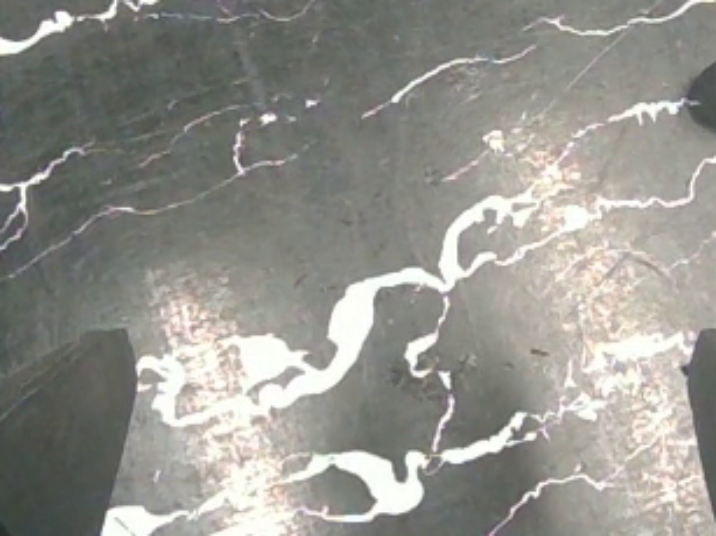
Between the point at <504, 264> and the point at <679, 325>, what's the distance? I need it in cm. A rough figure will do. Answer in JSON. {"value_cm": 5}
Find which of the point at <22, 530> and the point at <679, 82> lies farther from the camera. Answer in JSON. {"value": "point at <679, 82>"}
Give me the range from the camera to the point at <679, 325>. I need it in cm. A rough figure will do. Answer in JSON. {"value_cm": 28}
Give me the depth of the point at <12, 64>. I need it in cm. A rough figure will do. Answer in JSON. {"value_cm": 31}
Estimate the distance between the camera and the point at <628, 266>. I need it in cm. A rough figure will do. Answer in JSON. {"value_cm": 28}
